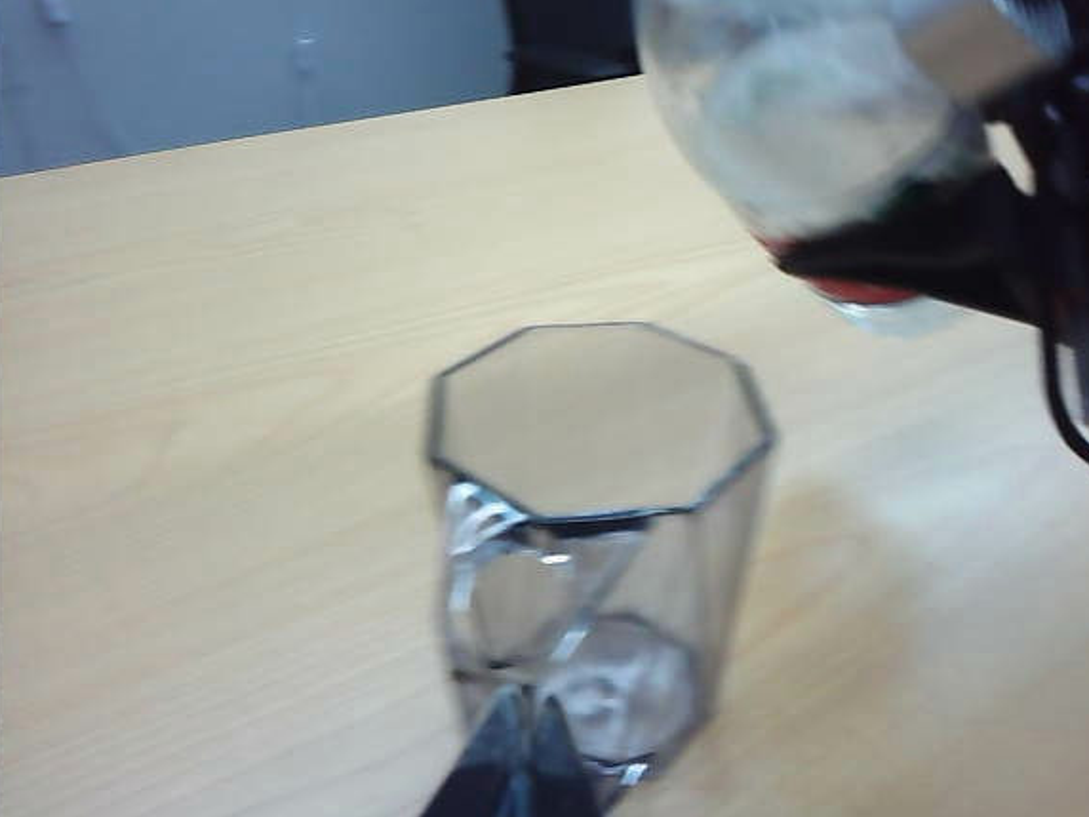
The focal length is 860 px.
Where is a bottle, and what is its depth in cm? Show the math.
Pixel: (791, 94)
Edge pixels: (657, 106), (885, 4)
Apparent size = sqrt((885 - 657)**2 + (106 - 4)**2) = 250 px
Actual size ~ 5.8 cm
Distance from the camera = focal length * actual size / apparent size = 860 * 5.8 / 250 = 20.0 cm
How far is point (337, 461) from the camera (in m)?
0.345
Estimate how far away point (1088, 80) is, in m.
0.182
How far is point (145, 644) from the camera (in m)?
0.270
